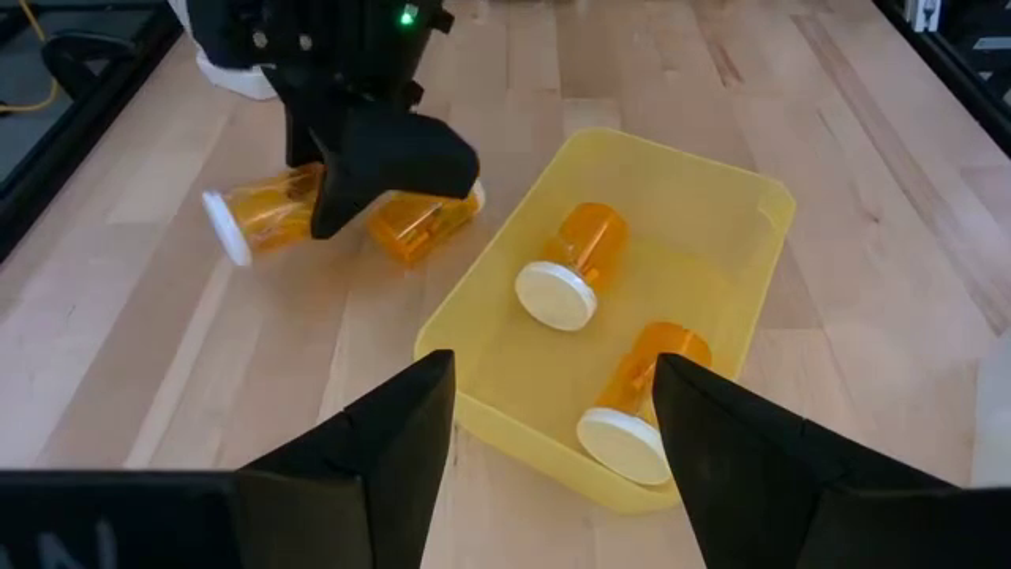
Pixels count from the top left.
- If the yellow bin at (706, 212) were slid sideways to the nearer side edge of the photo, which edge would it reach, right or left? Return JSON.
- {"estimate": "right"}
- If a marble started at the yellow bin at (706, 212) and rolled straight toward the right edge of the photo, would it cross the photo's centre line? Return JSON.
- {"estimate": "no"}
